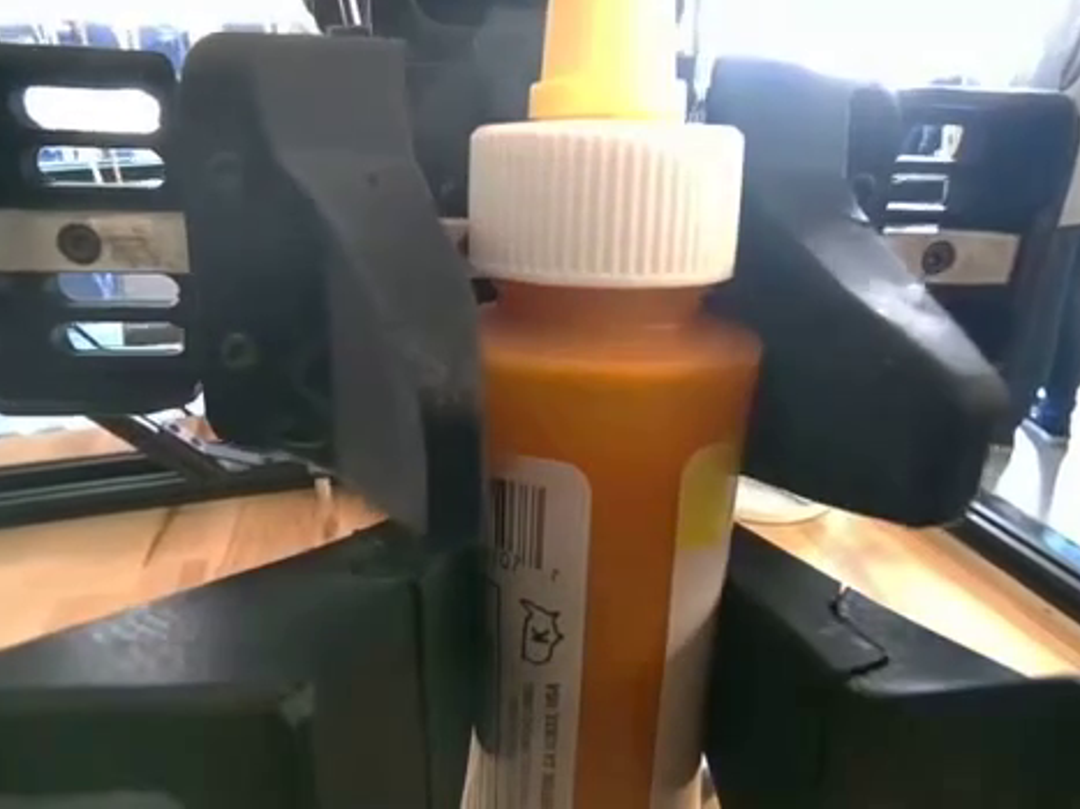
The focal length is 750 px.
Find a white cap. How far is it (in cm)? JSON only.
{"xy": [604, 197], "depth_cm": 6.5}
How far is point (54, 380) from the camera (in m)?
0.127
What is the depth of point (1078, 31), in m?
1.714
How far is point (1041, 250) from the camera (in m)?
0.134
